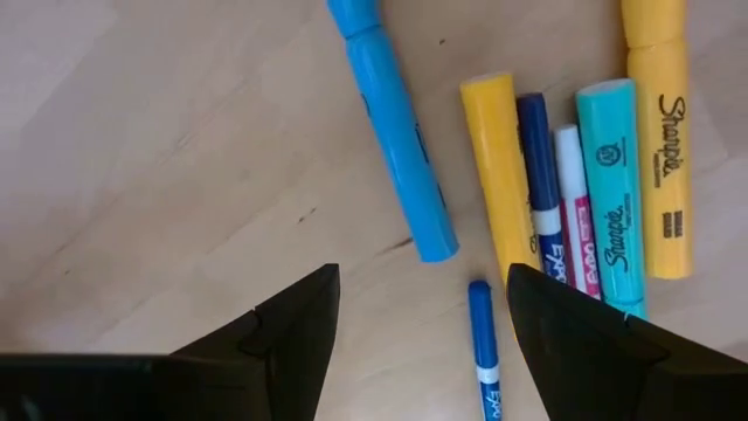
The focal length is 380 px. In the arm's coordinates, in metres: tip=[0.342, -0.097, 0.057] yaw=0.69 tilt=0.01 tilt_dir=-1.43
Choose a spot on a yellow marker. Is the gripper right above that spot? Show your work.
Yellow marker: at (486, 91)
Where the gripper would land: (403, 219)
Error right in the image ~ 0.028 m
Error up in the image ~ 0.050 m
Image right, in the arm's axes = (cos(yaw), sin(yaw)) = (cos(0.69), sin(0.69)) = (0.771, 0.637)
Image up, in the arm's axes = (-sin(yaw), cos(yaw)) = (-0.637, 0.771)
Move = error right * image right + error up * image up = 0.028 * (0.771, 0.637) + 0.050 * (-0.637, 0.771) = (-0.010, 0.056) m
New position = tip + move = (0.342, -0.097) + (-0.010, 0.056) = (0.332, -0.041) m
Distance to move = sqrt((-0.010)**2 + 0.056**2) = 0.057 m
Lined up (within 0.02 m)? 0.057 >= 0.02, so no
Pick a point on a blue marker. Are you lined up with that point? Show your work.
Blue marker: at (372, 59)
Where the gripper would land: (403, 219)
Error right in the image ~ -0.012 m
Error up in the image ~ 0.061 m
Image right, in the arm's axes = (cos(yaw), sin(yaw)) = (cos(0.69), sin(0.69)) = (0.771, 0.637)
Image up, in the arm's axes = (-sin(yaw), cos(yaw)) = (-0.637, 0.771)
Move = error right * image right + error up * image up = -0.012 * (0.771, 0.637) + 0.061 * (-0.637, 0.771) = (-0.048, 0.039) m
New position = tip + move = (0.342, -0.097) + (-0.048, 0.039) = (0.294, -0.058) m
Distance to move = sqrt((-0.048)**2 + 0.039**2) = 0.062 m
Lined up (within 0.02 m)? 0.062 >= 0.02, so no
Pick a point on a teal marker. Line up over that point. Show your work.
Teal marker: at (605, 99)
Where the gripper would land: (403, 219)
Error right in the image ~ 0.070 m
Error up in the image ~ 0.047 m
Image right, in the arm's axes = (cos(yaw), sin(yaw)) = (cos(0.69), sin(0.69)) = (0.771, 0.637)
Image up, in the arm's axes = (-sin(yaw), cos(yaw)) = (-0.637, 0.771)
Move = error right * image right + error up * image up = 0.070 * (0.771, 0.637) + 0.047 * (-0.637, 0.771) = (0.024, 0.081) m
New position = tip + move = (0.342, -0.097) + (0.024, 0.081) = (0.366, -0.016) m
Distance to move = sqrt(0.024**2 + 0.081**2) = 0.084 m
Lined up already (within 0.02 m)? 0.084 >= 0.02, so no
